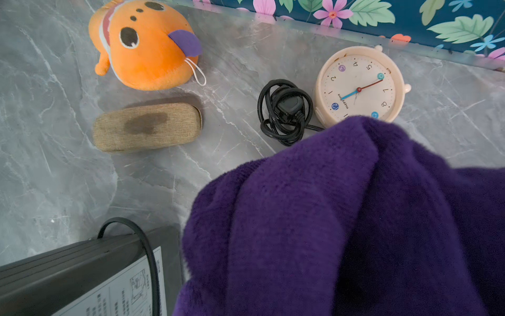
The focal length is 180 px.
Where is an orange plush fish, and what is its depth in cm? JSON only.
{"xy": [142, 46], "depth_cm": 21.4}
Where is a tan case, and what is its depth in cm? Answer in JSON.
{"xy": [147, 127], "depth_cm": 26.2}
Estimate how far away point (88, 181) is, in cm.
29.2
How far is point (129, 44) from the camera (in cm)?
21.3
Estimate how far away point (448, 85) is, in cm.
29.7
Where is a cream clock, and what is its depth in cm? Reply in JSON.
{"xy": [359, 84], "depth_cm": 26.6}
